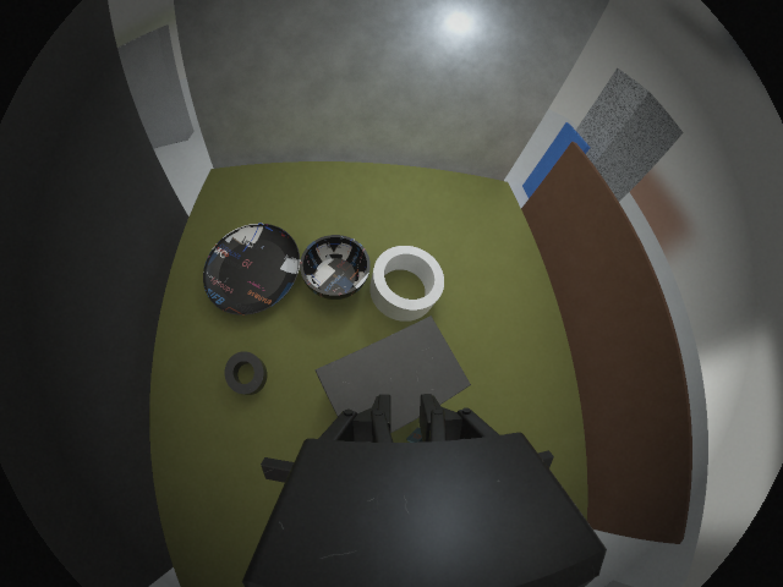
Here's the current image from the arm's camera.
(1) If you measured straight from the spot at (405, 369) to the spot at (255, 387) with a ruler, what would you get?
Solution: 22.3 centimetres
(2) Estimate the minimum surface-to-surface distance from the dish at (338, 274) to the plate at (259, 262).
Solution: 0.8 centimetres
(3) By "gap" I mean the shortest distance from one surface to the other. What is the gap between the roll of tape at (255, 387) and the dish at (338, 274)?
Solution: 12.2 centimetres
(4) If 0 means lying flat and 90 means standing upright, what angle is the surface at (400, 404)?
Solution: 0 degrees
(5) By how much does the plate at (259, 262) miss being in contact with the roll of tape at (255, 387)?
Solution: 5.5 centimetres
